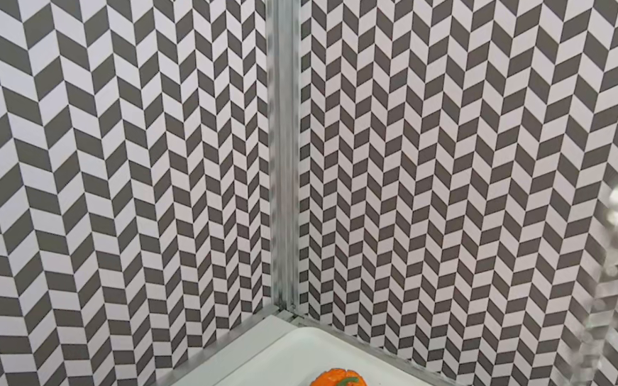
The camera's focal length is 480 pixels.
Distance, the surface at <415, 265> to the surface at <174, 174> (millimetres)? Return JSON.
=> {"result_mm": 322}
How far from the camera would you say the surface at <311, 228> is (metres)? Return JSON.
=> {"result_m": 0.73}
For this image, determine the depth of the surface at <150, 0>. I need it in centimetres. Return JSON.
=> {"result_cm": 50}
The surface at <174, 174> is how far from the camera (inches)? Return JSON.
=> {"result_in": 23}
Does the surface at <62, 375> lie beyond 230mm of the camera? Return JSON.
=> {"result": true}
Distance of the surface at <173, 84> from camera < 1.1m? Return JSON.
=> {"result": true}
